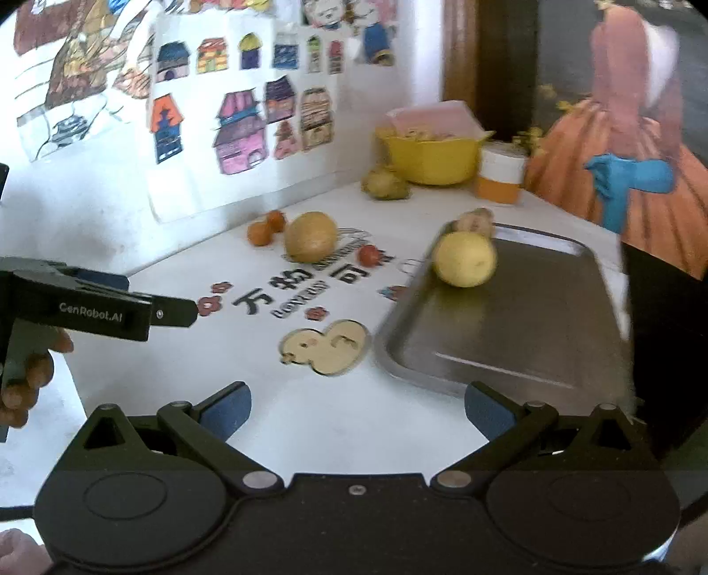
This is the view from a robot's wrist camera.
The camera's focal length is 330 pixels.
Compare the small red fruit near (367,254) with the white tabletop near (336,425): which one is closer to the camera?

the white tabletop

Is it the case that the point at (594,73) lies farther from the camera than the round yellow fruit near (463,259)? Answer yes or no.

yes

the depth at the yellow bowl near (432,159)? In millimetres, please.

517 mm

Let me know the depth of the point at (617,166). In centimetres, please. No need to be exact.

58 cm

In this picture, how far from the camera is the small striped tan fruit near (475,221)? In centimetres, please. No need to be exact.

37 cm

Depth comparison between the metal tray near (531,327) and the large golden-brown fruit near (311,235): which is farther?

the large golden-brown fruit

